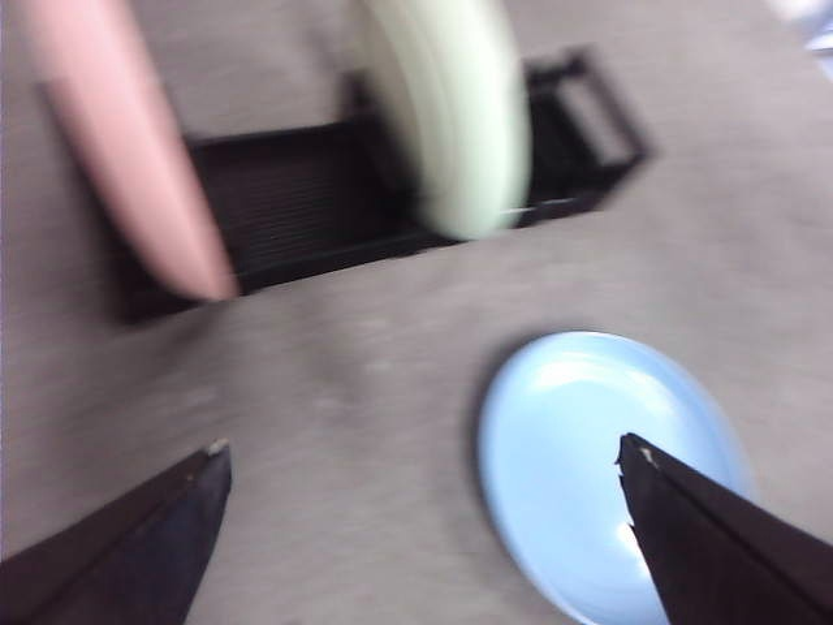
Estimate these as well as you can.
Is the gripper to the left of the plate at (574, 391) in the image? yes
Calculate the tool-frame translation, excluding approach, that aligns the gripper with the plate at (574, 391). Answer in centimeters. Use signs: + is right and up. 10.8, -13.6
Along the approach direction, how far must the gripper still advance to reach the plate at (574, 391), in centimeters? 28.4
